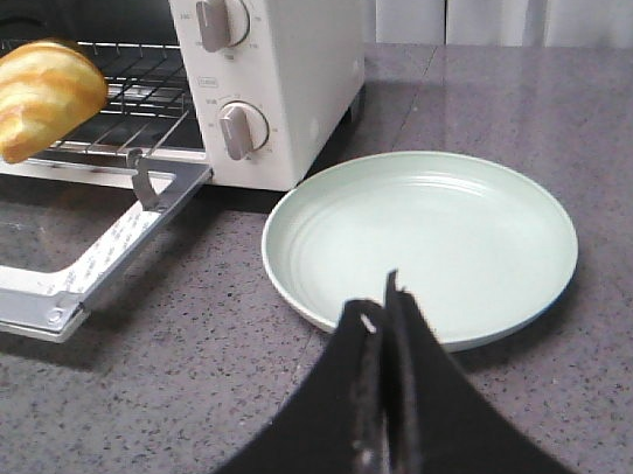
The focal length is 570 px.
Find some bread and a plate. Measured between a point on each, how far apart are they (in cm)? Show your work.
Bread: pixel (53, 89), depth ≈ 37.6 cm
Plate: pixel (481, 244), depth ≈ 38.3 cm
Offset in the image plane ≈ 29.8 cm
Depth offset = 38.3 - 37.6 = 0.7 cm
Total distance = sqrt(offset in the image plane^2 + depth offset^2) = sqrt(29.8^2 + 0.7^2) = 29.8 cm
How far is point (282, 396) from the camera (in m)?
0.29
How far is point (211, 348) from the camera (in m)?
0.32
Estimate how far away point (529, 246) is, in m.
0.37
